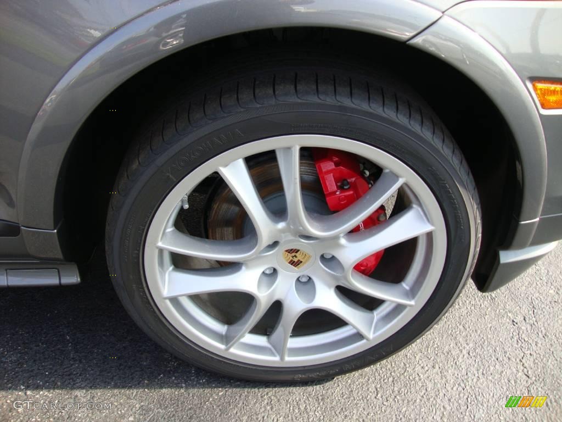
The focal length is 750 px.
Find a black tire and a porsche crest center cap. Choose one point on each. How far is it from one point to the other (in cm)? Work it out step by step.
Black tire: at (285, 115), depth ≈ 129.6 cm
Porsche crest center cap: at (296, 258), depth ≈ 147.9 cm
Difference across the image ≈ 26.1 cm
Depth difference = 147.9 - 129.6 = 18.3 cm
Straight-line distance = √(difference across the image² + depth difference²) = √(26.1² + 18.3²) = 31.9 cm
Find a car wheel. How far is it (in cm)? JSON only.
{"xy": [280, 231], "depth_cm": 143.0}
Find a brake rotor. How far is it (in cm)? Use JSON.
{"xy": [269, 192], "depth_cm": 154.0}
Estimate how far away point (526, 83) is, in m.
1.285
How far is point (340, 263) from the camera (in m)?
1.496
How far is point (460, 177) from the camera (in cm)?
137.7
